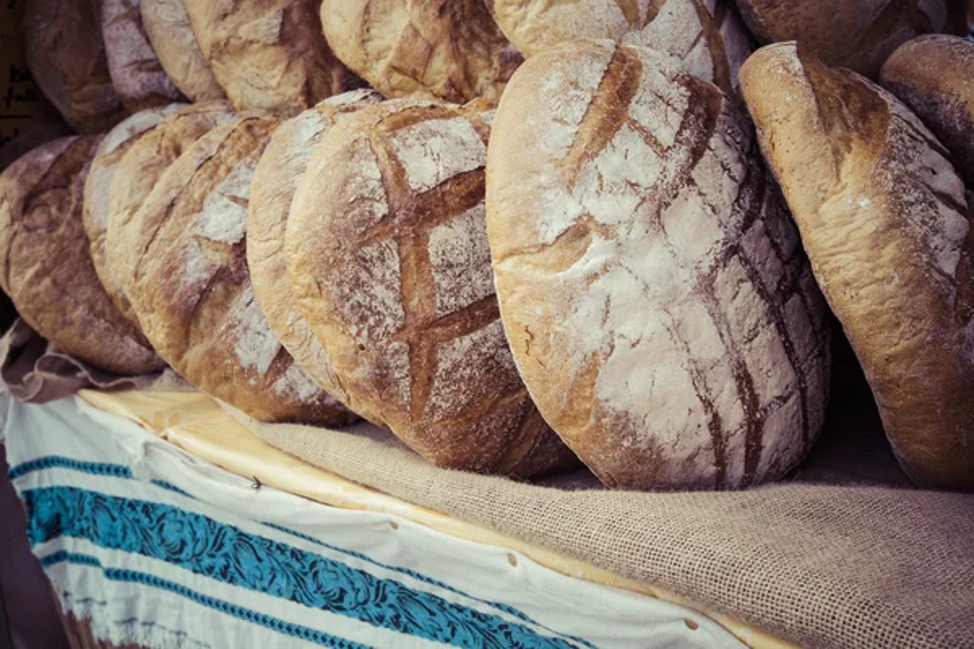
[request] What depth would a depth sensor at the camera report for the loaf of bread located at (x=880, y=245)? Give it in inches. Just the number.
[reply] 32.6
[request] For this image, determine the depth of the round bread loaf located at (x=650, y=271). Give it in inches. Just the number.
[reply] 34.0
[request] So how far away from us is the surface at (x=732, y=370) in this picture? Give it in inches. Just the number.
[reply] 35.0
